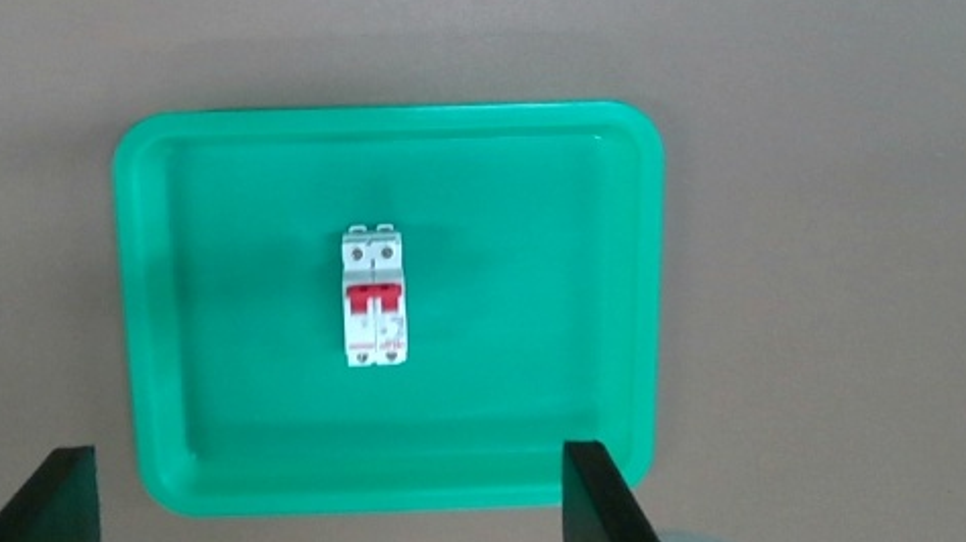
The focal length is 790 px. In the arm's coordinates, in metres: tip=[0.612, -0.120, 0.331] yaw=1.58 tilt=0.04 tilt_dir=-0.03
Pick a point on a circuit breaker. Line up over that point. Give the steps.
Circuit breaker: pixel (371, 300)
Going straight down, the gripper lands at: (360, 178)
Gap right in the picture ~ 0.006 m
Gap up in the picture ~ -0.059 m
Picture right, in the arm's axes = (cos(yaw), sin(yaw)) = (cos(1.58), sin(1.58)) = (-0.009, 1.000)
Picture up, in the arm's axes = (-sin(yaw), cos(yaw)) = (-1.000, -0.009)
Move = gap right * picture right + gap up * picture up = 0.006 * (-0.009, 1.000) + (-0.059) * (-1.000, -0.009) = (0.059, 0.007) m
Target = tip + move = (0.612, -0.120) + (0.059, 0.007) = (0.671, -0.113) m
Distance to move = sqrt(0.059**2 + 0.007**2) = 0.059 m
Lined up before moving (within 0.02 m)? 0.059 >= 0.02, so no
